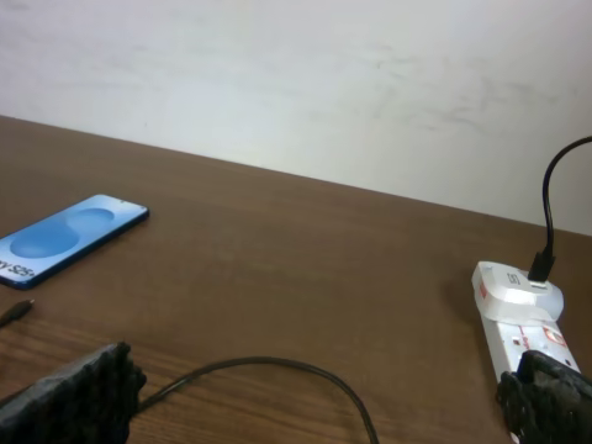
Is the surface at (212,287) farther from the camera than the surface at (386,253)? Return JSON. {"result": false}
Which is farther out, the surface at (252,21) or the surface at (381,254)? Return JSON. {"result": "surface at (252,21)"}
Distance of the surface at (566,165) from the lens? I need it in millimetres. Return JSON. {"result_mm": 545}
What's the distance to the surface at (444,306) from the camera position? I need it in millimetres. Return JSON. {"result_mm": 395}
How far into the scene is the surface at (54,139), counting from the camera? I need it in millimetres. Return JSON. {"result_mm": 638}
What distance separates the surface at (566,165) from the surface at (54,139)? I need it in millimetres. Return JSON. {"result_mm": 764}
